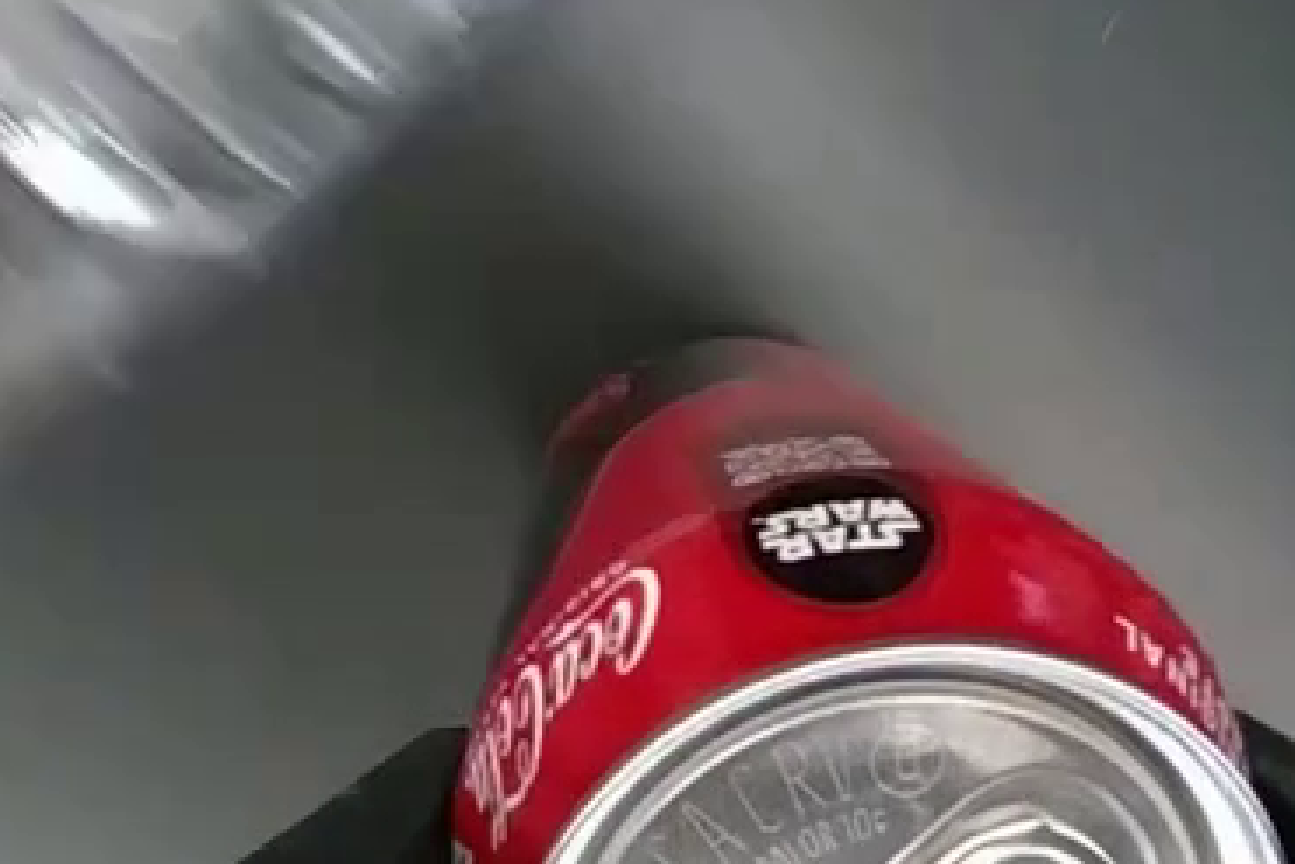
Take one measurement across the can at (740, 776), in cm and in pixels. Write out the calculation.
True size ≈ 5.4 cm
Opposite edges: (463, 776), (1240, 776)
Size in pixels = 1240 − 463 = 777 px
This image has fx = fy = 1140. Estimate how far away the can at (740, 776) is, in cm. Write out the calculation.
Depth = focal length × true size / size in pixels = 1140 × 5.4 / 777 = 7.9 cm
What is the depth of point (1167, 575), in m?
0.21
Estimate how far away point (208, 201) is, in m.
0.18
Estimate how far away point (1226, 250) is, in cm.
19.3
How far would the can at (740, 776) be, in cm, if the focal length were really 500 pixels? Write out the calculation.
Depth = focal length × true size / size in pixels = 500 × 5.4 / 777 = 3.5 cm
